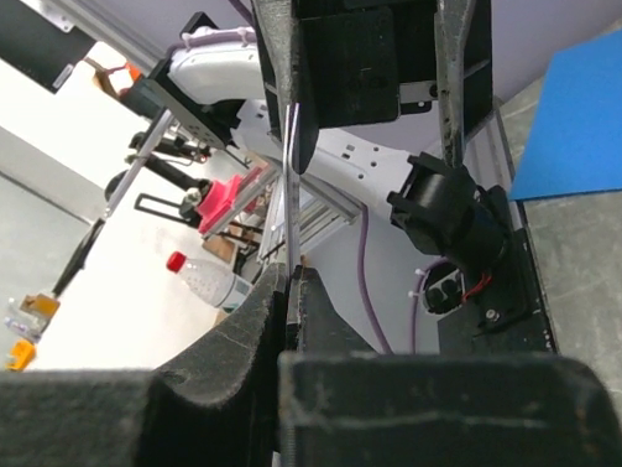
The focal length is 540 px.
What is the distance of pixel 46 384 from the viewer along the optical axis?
3.4cm

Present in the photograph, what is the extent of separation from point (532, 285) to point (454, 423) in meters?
0.554

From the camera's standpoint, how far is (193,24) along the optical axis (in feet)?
1.720

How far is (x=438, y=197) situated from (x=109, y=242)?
278.3 centimetres

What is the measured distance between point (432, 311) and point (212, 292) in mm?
371

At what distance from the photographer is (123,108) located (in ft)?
10.980

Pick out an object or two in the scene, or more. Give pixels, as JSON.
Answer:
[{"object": "card", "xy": [291, 190]}]

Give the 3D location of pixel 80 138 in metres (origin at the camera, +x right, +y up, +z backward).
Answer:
(-1.347, 0.558, -3.119)

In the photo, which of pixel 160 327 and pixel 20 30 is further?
pixel 160 327

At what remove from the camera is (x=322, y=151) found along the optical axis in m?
0.548

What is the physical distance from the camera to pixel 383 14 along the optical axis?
0.221 metres

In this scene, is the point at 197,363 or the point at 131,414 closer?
the point at 131,414

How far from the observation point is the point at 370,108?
0.799ft

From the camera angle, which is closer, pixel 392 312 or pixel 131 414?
pixel 131 414

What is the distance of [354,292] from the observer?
2.674ft

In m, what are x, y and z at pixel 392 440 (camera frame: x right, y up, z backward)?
(0.005, -0.012, -0.031)

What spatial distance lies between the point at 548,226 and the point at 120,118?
3.178 m

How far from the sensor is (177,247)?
3.195 meters
